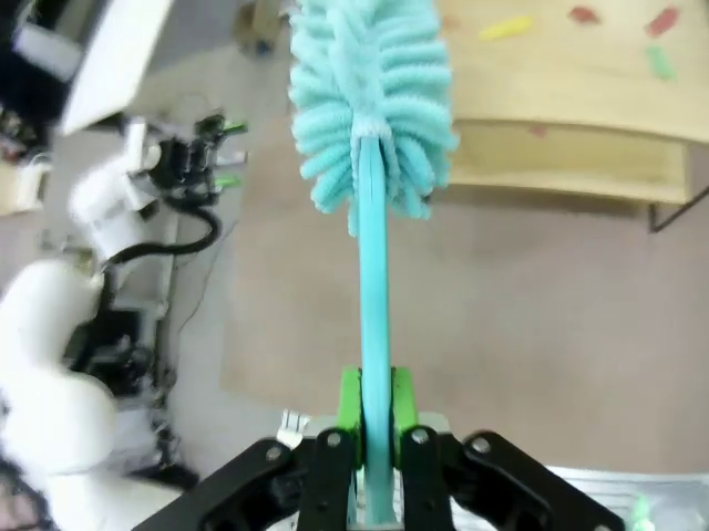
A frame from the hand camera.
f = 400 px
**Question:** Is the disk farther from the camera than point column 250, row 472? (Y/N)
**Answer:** Disk not visible.

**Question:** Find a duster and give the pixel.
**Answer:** column 371, row 100

